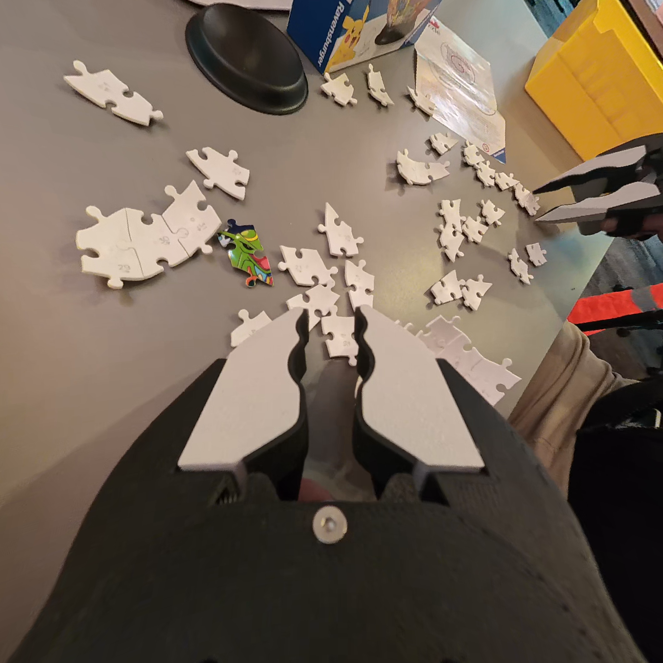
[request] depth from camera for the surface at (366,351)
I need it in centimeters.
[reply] 9.8cm
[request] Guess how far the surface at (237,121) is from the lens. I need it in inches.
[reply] 7.7in
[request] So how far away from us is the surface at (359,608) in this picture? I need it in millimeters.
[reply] 40mm
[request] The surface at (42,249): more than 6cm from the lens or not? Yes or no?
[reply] Yes
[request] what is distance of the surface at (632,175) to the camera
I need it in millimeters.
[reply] 318mm
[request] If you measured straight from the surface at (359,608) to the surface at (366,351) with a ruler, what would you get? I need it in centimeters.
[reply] 6.7cm
